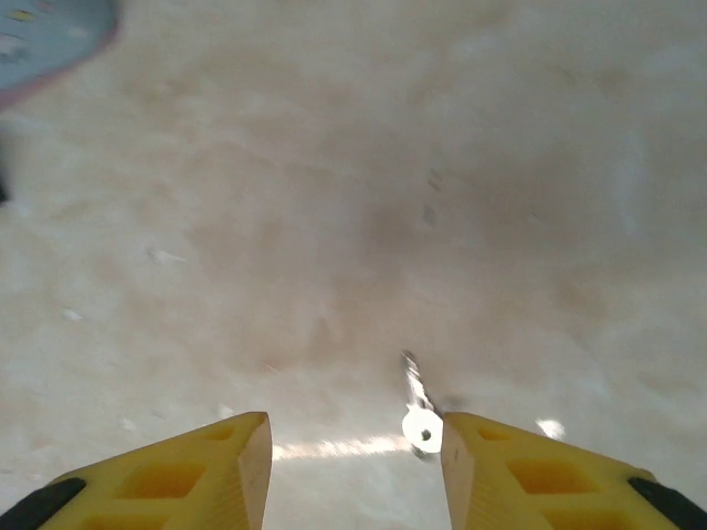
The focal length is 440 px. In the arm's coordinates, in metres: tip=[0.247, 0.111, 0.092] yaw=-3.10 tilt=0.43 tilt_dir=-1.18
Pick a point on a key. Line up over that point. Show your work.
Key: pixel (415, 395)
Going straight down, the gripper lands at: (386, 346)
Error right in the image ≈ 0.011 m
Error up in the image ≈ -0.019 m
Image right, in the arm's axes = (cos(yaw), sin(yaw)) = (cos(-3.10), sin(-3.10)) = (-0.999, -0.042)
Image up, in the arm's axes = (-sin(yaw), cos(yaw)) = (0.042, -0.999)
Move = error right × image right + error up × image up = 0.011 × (-0.999, -0.042) + (-0.019) × (0.042, -0.999) = (-0.012, 0.019) m
Target = tip + move = (0.247, 0.111) + (-0.012, 0.019) = (0.235, 0.130) m
Length of the move = √((-0.012)² + 0.019²) = 0.022 m
Lined up before the move (within 0.02 m)? 0.022 ≥ 0.02, so no
